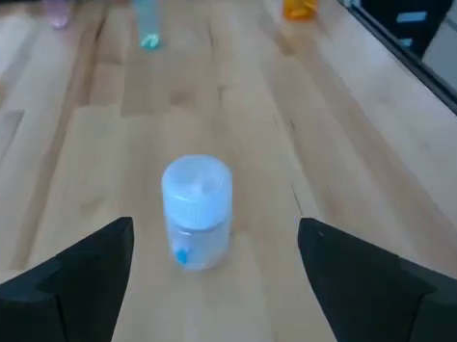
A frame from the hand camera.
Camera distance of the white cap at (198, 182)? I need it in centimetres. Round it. Roughly 14 cm.
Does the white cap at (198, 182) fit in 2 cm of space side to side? no
